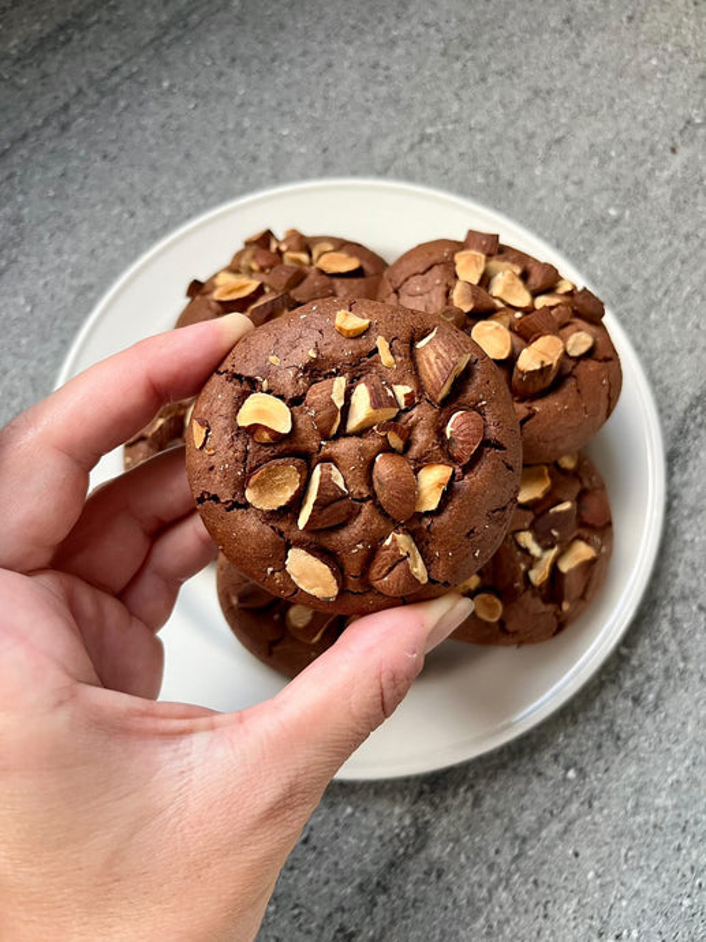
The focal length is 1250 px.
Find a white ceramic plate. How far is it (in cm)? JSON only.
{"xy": [456, 671], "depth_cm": 42.8}
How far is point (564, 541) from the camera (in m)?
0.41
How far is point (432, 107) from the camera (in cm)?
51.6
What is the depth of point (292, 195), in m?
0.46
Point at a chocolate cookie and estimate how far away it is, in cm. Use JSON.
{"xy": [354, 455], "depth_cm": 31.4}
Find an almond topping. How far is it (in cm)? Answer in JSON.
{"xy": [441, 361], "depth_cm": 32.0}
